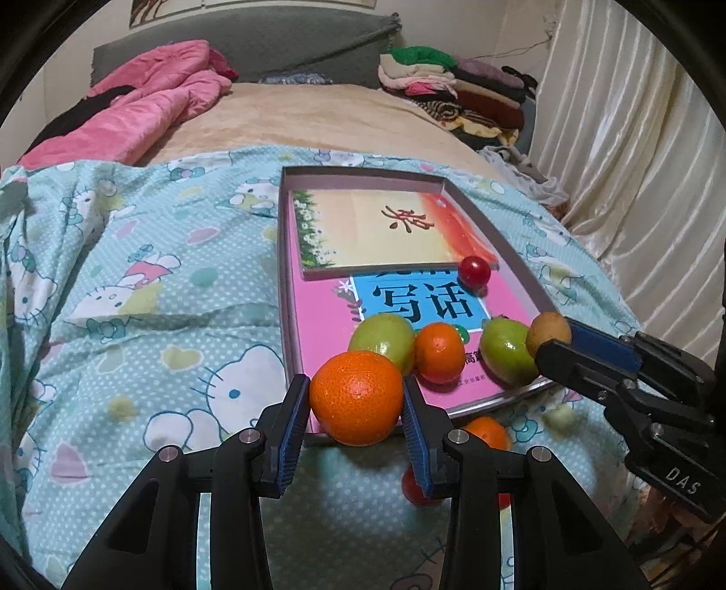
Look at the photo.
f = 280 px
Let me know the depth of the small tangerine at x=439, y=352. Give it in cm. No need to be exact.
16 cm
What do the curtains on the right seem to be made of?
They seem to be made of fabric.
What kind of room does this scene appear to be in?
A bedroom
The red cherry tomato at x=474, y=271 vs the pale blue cartoon-print quilt at x=136, y=318: is the first one nearer the camera?
no
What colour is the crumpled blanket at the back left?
Pink
which of the green apple-like fruit at x=384, y=338 and pixel x=363, y=294 does the camera see from farther away
pixel x=363, y=294
